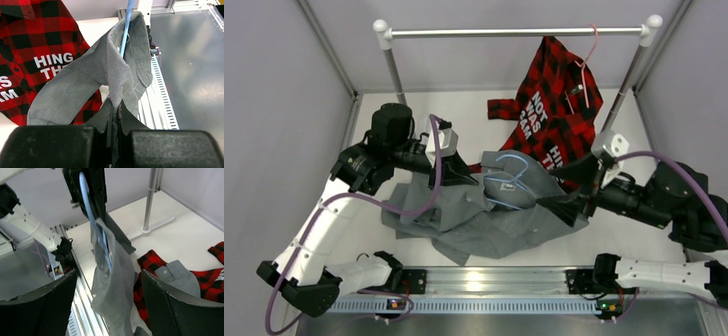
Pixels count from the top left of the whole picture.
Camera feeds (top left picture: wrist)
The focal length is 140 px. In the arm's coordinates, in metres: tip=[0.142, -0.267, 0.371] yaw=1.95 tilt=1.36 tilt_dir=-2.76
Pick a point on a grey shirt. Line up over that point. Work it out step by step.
Grey shirt: pixel (119, 73)
Where the gripper would land: (114, 101)
Error right in the picture ≈ 0.006 m
Error up in the picture ≈ 0.017 m
Picture right, in the arm's axes = (cos(yaw), sin(yaw)) = (cos(1.95), sin(1.95)) = (-0.370, 0.929)
Picture up, in the arm's axes = (-sin(yaw), cos(yaw)) = (-0.929, -0.370)
Move = error right · picture right + error up · picture up = 0.006 · (-0.370, 0.929) + 0.017 · (-0.929, -0.370) = (-0.018, -0.001) m
New position = tip + move = (0.142, -0.267) + (-0.018, -0.001) = (0.124, -0.268) m
Distance to move = √((-0.018)² + (-0.001)²) = 0.018 m
Lined up already (within 0.02 m)? 0.018 < 0.02, so yes
